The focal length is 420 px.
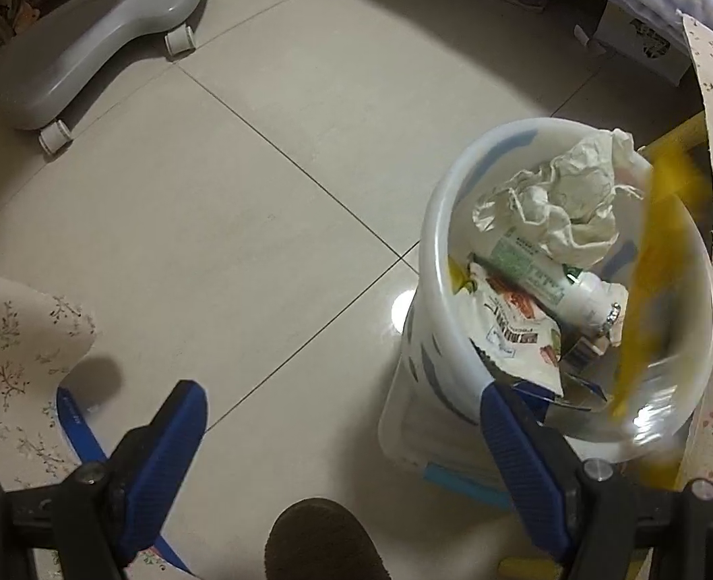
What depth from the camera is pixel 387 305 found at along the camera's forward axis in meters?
0.495

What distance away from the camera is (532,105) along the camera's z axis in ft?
2.000

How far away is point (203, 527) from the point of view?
405 mm

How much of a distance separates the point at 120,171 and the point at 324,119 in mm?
342

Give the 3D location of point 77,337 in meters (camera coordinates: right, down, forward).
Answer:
(-0.276, 0.049, 0.342)

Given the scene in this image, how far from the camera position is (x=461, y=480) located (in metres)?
0.306

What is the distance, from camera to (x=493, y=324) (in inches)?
8.22

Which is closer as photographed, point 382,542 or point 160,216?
point 382,542

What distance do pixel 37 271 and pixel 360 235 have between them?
51.5 cm

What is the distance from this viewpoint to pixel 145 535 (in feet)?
0.215

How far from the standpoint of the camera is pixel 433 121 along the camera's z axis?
0.593 meters

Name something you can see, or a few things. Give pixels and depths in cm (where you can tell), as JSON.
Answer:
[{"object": "small tube", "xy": [548, 279], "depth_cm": 23.5}, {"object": "white bin", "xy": [697, 355]}, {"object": "crumpled white paper", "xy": [561, 197], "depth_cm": 21.8}, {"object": "tiled floor", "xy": [225, 234], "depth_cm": 53.1}, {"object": "blurred yellow wrapper", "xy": [649, 286]}, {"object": "printed white wrapper", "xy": [515, 335], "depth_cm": 21.9}]

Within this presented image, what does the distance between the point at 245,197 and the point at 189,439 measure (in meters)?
0.495

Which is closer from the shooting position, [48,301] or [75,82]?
[48,301]

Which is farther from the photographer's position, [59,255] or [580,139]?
[59,255]

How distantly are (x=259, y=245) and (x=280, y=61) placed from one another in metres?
0.368

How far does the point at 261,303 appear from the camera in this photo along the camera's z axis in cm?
49.8

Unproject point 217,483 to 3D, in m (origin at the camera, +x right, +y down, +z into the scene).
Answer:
(-0.159, 0.224, 0.424)
